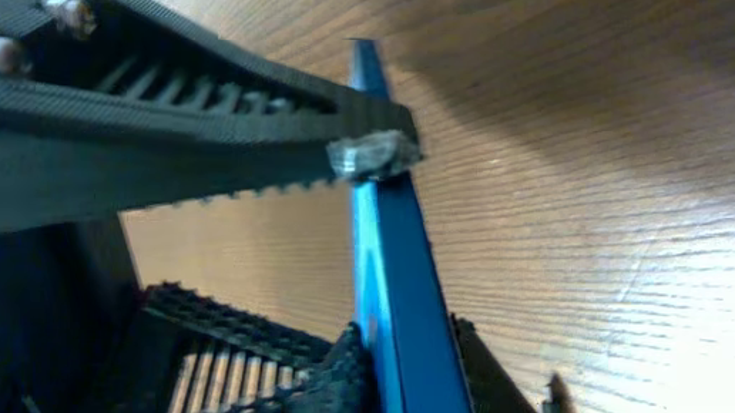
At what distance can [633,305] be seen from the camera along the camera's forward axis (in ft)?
0.539

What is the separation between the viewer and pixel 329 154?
0.073 meters

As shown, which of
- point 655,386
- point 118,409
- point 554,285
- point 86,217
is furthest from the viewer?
point 554,285

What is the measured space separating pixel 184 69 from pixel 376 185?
42 mm

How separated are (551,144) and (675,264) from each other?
6.2cm

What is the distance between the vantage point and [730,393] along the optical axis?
0.143 m

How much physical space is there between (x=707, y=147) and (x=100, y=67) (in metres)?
0.164

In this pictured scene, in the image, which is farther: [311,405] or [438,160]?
[438,160]

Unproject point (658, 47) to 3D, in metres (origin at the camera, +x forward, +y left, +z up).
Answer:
(0.145, -0.096, 0.052)

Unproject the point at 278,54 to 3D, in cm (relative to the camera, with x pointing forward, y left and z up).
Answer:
(33.4, 6.3, 10.9)

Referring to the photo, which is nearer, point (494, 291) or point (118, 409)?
point (118, 409)

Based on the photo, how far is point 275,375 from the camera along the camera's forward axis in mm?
140

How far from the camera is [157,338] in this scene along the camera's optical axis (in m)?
0.144

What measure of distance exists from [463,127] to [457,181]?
0.085ft

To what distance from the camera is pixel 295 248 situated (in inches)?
14.06

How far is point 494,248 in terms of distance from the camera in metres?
0.210

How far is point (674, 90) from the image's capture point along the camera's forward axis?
0.143 meters

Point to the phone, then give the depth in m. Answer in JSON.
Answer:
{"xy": [400, 305], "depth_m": 0.070}
